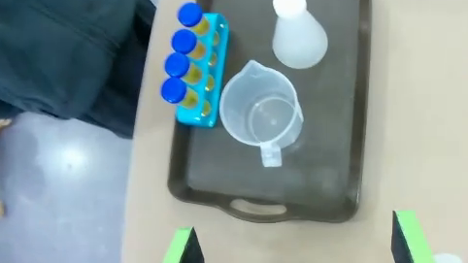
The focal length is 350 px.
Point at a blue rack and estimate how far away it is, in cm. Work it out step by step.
Location: (185, 115)
Edges: (195, 126), (211, 13)
Apparent size = √((211 - 195)² + (126 - 13)²) = 114 px
Physical size ≈ 17.4 cm
Depth = focal length · physical size / apparent size = 350 · 17.4 / 114 = 53.4 cm
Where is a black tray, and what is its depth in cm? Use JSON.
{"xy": [216, 171], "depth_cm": 53.8}
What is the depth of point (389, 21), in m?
0.521
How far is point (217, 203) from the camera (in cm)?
51.1
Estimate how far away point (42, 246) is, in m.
1.638
